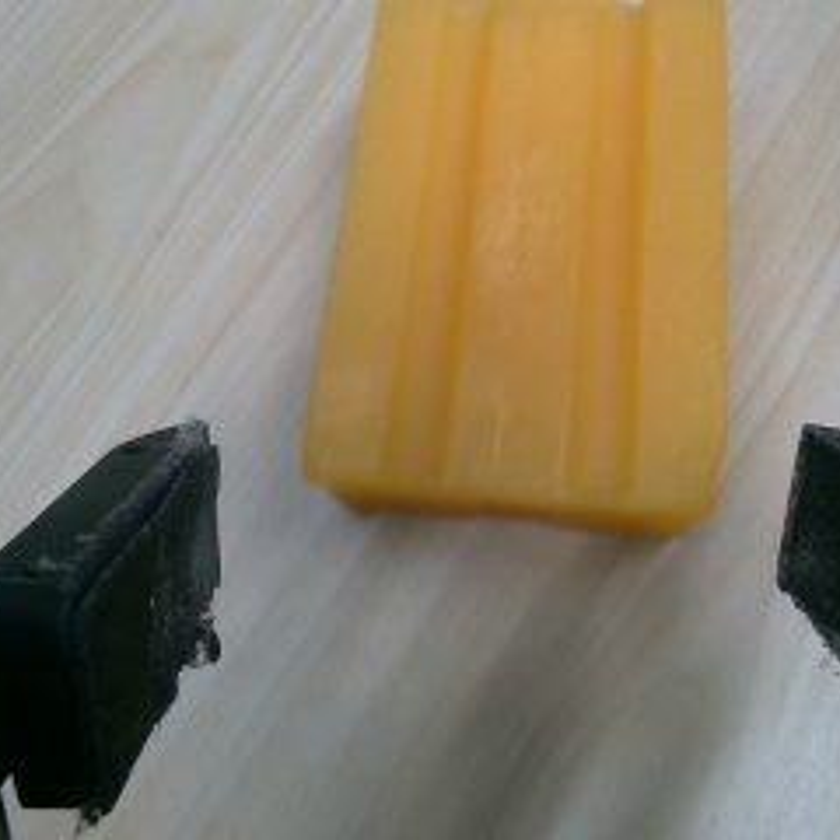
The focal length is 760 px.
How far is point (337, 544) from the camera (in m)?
0.154
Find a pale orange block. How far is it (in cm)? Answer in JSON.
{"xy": [519, 393], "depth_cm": 12.9}
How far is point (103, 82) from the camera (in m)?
0.200
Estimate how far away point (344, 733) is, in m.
0.143
